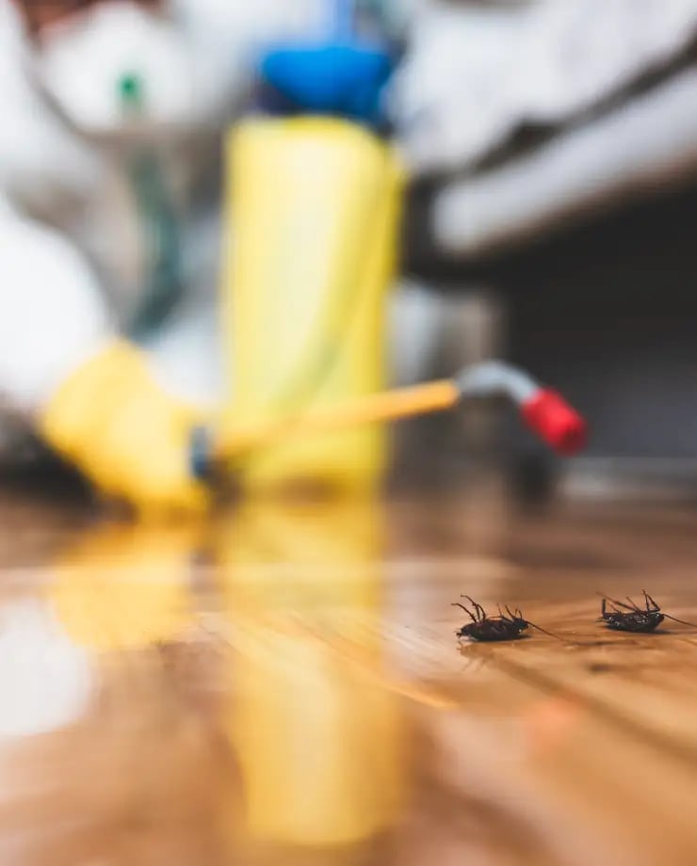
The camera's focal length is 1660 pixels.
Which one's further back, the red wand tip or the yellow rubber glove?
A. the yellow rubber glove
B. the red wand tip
A.
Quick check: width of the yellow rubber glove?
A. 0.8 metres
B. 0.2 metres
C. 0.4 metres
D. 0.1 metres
D.
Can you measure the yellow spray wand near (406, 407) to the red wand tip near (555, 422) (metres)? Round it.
0.2 metres
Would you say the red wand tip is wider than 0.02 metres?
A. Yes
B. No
A.
